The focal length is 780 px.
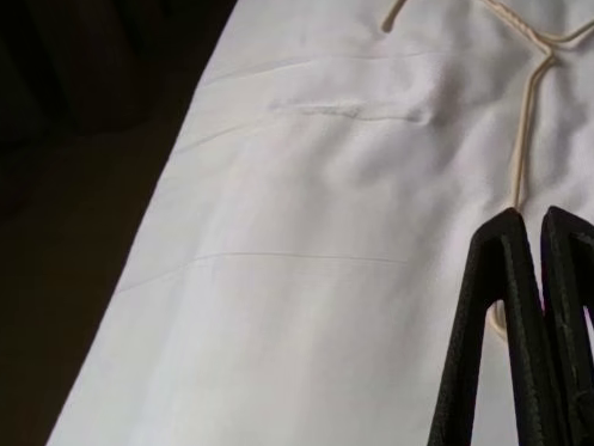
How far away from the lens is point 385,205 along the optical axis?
39.6cm

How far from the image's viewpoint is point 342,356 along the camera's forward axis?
34.0 centimetres

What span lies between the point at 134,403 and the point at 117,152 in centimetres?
100.7

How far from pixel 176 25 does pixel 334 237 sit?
1.274 metres

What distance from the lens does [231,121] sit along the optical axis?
18.10 inches

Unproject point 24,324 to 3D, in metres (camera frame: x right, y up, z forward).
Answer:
(-0.336, -0.132, 1.067)

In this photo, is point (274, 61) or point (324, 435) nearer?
point (324, 435)

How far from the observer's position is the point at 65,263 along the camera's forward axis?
1143 millimetres

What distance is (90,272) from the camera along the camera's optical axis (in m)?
1.128

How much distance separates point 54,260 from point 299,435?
0.892 m

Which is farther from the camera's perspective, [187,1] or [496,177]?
[187,1]

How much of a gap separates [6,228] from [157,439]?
0.941m

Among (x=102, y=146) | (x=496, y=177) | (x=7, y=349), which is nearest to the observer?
(x=496, y=177)

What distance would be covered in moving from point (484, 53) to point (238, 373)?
0.258 meters

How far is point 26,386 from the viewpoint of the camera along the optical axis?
99.7cm

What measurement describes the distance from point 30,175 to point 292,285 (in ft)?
3.300

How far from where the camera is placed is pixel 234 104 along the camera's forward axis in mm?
470

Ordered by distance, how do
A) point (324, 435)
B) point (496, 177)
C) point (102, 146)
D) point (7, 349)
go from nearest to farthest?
point (324, 435) < point (496, 177) < point (7, 349) < point (102, 146)

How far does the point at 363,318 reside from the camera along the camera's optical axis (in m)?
0.352

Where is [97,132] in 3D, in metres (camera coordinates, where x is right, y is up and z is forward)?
(-0.312, 0.144, 1.360)

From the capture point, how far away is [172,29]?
1565mm

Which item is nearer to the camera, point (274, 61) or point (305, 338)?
point (305, 338)

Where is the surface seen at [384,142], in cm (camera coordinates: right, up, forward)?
(4.9, 4.4, 42.7)
